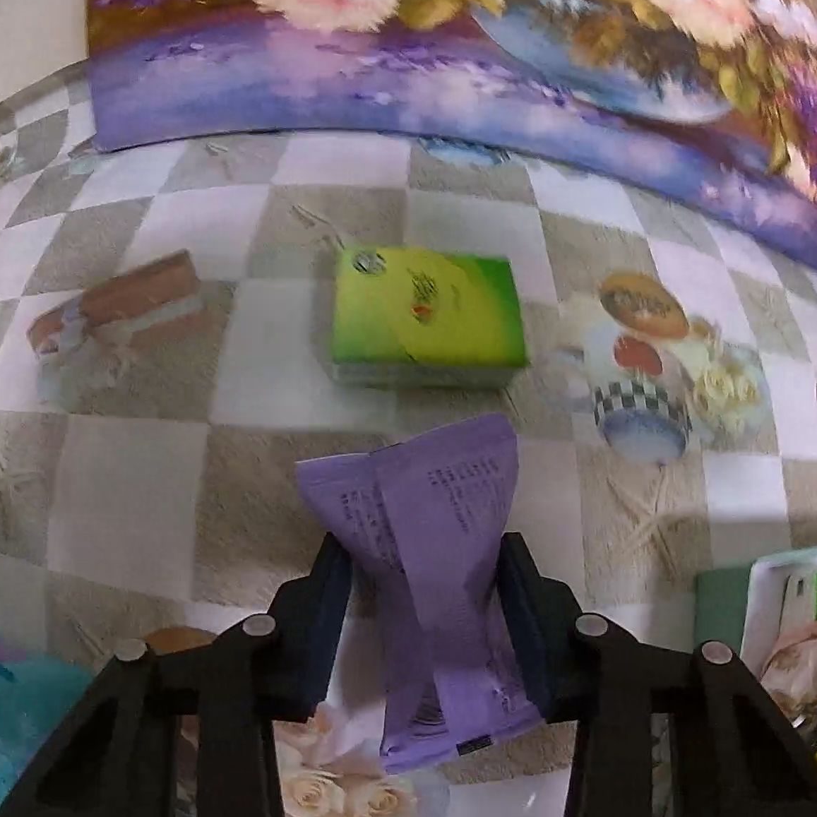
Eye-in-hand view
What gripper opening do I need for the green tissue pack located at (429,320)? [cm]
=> 6.3 centimeters
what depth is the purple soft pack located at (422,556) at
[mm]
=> 104 millimeters
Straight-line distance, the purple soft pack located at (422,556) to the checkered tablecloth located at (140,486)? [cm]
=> 10.4 centimeters
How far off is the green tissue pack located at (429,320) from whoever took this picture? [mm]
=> 137 millimeters
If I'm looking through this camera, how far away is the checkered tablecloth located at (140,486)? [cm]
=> 13.0 centimeters
